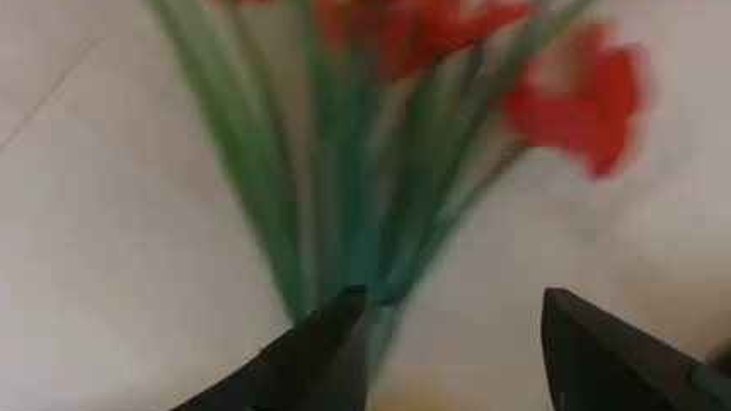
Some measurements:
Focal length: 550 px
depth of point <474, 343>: 18.1 cm.
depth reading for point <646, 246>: 17.0 cm.
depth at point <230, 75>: 14.2 cm.
